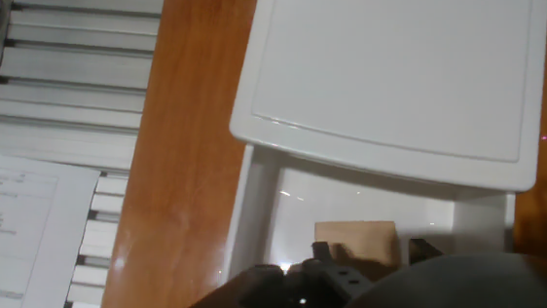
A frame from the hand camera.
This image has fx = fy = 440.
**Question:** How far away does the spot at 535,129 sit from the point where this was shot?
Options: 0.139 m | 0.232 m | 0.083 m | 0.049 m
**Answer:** 0.232 m

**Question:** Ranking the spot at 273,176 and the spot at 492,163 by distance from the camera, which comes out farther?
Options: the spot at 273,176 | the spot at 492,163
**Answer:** the spot at 273,176

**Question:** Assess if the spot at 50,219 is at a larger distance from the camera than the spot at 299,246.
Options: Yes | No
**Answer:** Yes

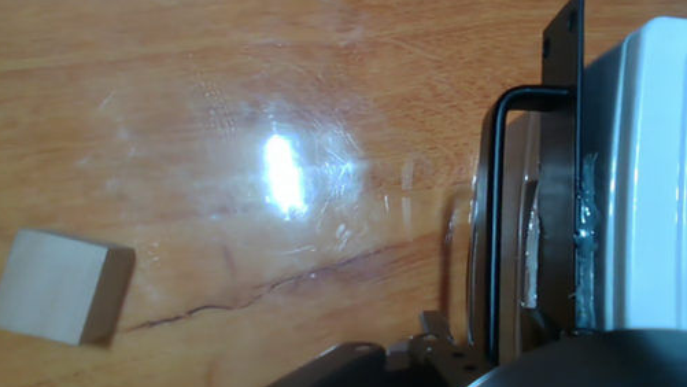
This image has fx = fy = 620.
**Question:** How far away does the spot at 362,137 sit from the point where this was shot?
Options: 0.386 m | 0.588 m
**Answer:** 0.386 m

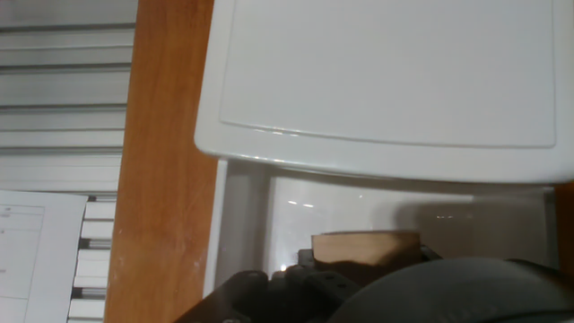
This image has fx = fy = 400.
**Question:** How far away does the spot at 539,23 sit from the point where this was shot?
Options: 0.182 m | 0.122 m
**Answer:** 0.182 m

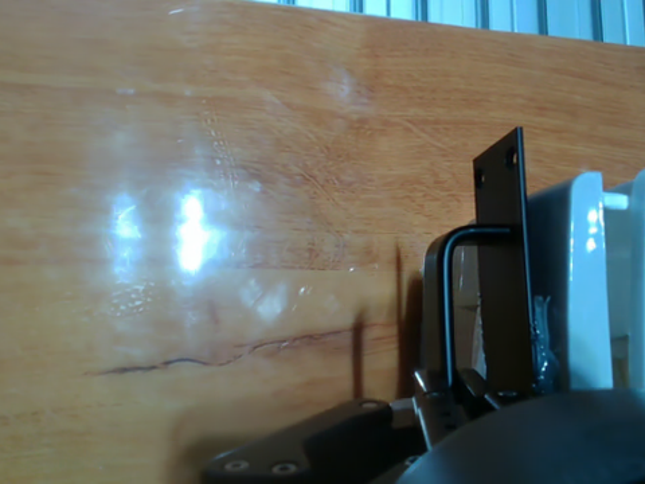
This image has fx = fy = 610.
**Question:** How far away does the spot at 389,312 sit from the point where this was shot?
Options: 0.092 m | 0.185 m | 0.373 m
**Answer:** 0.373 m

